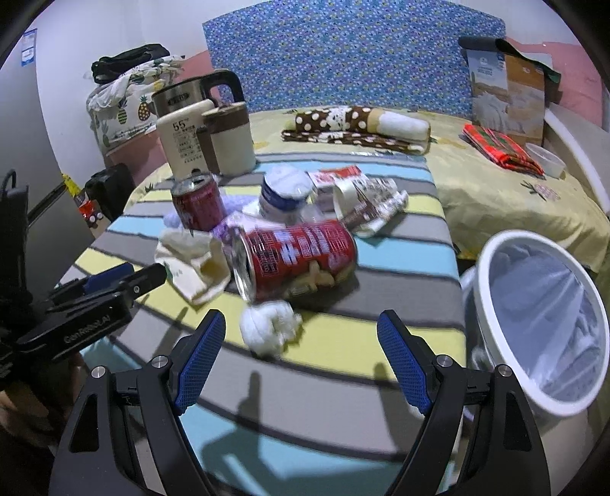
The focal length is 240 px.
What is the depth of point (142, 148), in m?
0.94
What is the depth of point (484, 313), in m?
0.15
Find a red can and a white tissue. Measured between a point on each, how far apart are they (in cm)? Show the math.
Red can: at (293, 260), depth ≈ 15.1 cm
White tissue: at (270, 324), depth ≈ 14.7 cm
Offset in the image plane ≈ 4.4 cm
Depth offset = 15.1 − 14.7 = 0.4 cm
Distance = √(offset in the image plane² + depth offset²) = √(4.4² + 0.4²) = 4.4 cm
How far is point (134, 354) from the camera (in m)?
0.17
